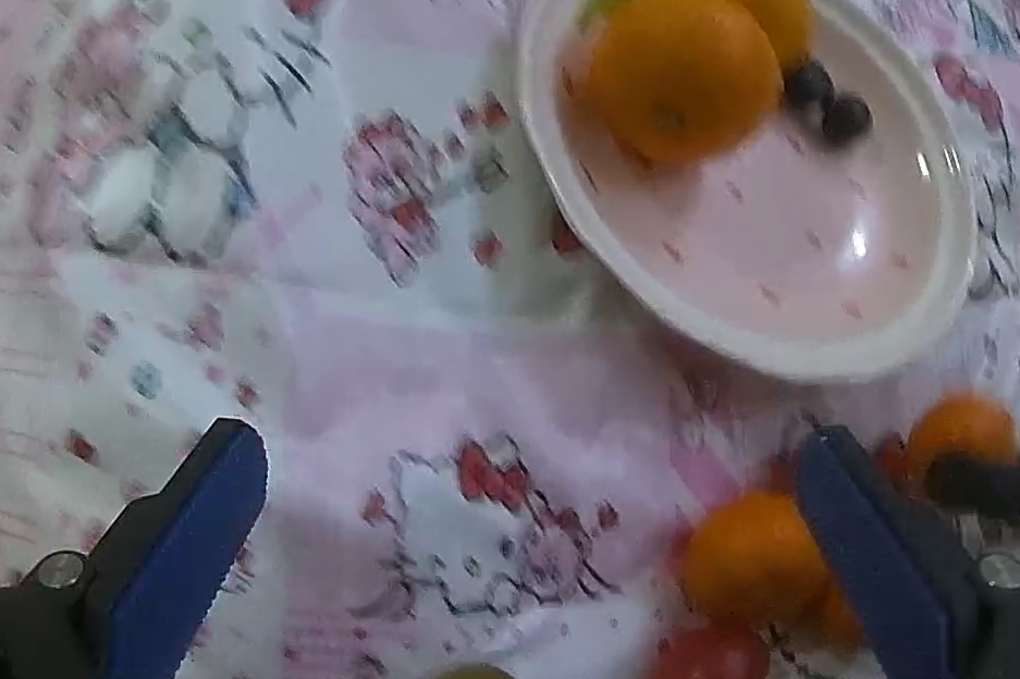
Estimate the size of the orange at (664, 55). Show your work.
Real size: about 5.9 cm
Edges: (620, 4), (739, 143)
Apparent size = sqrt((739 - 620)^2 + (143 - 4)^2) = 183 px
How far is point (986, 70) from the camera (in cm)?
29.5
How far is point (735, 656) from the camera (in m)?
0.159
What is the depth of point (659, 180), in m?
0.237
